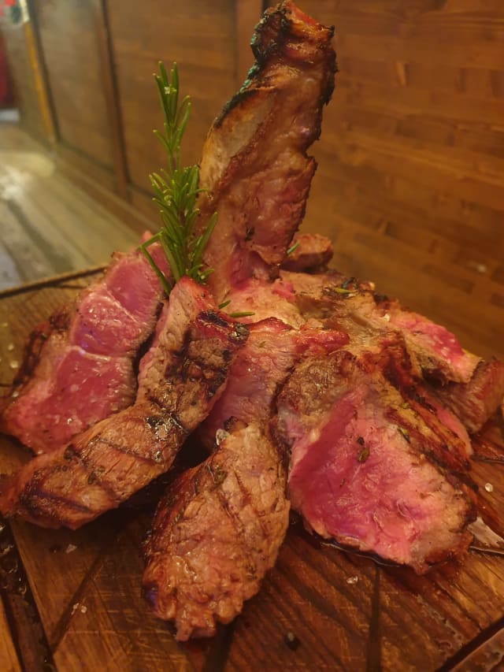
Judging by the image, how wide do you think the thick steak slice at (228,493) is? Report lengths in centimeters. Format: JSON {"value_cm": 4.1}
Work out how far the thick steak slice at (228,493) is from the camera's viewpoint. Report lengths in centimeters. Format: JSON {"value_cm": 26.2}
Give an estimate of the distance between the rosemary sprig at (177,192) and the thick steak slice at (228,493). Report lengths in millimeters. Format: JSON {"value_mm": 126}
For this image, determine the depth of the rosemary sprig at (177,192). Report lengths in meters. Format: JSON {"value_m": 0.303}
